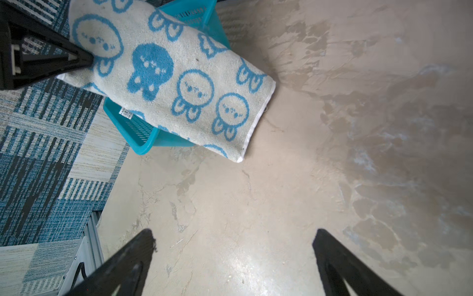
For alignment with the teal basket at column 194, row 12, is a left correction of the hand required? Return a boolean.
True
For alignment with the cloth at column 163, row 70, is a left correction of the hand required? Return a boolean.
True
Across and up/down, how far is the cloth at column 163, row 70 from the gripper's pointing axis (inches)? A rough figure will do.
Left 4 inches, up 3 inches
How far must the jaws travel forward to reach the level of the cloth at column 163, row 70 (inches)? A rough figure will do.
7 inches
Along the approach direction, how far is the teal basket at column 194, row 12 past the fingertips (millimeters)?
311 millimeters
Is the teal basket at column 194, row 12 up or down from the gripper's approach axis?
Up
